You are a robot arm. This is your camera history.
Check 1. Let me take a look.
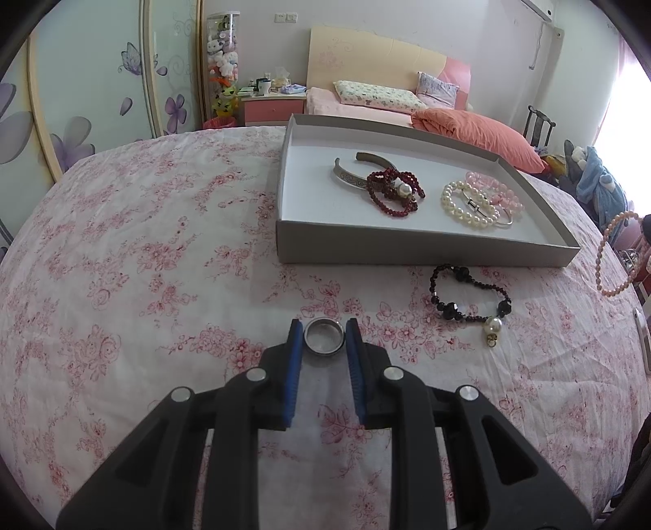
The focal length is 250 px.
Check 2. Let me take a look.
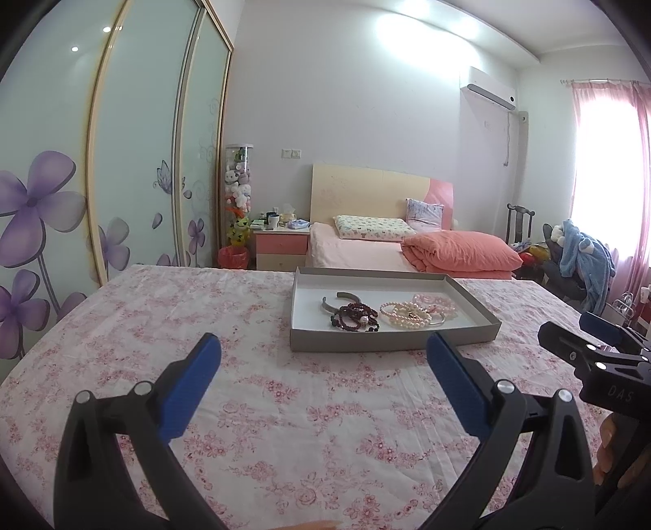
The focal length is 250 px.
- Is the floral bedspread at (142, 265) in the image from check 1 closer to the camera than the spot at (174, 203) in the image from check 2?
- Yes.
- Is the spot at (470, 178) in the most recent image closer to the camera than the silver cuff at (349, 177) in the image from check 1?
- No.
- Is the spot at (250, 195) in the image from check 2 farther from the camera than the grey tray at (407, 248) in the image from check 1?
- Yes.
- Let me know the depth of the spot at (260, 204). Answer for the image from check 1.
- ~19 centimeters.
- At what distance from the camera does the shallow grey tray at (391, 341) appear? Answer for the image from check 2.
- ~30 centimeters.
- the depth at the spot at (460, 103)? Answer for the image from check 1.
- ~170 centimeters.
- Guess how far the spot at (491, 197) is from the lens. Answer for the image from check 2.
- ~248 centimeters.
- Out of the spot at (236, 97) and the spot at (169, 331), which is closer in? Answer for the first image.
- The spot at (169, 331).
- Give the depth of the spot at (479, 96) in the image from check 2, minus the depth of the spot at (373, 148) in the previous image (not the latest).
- 173 centimeters.
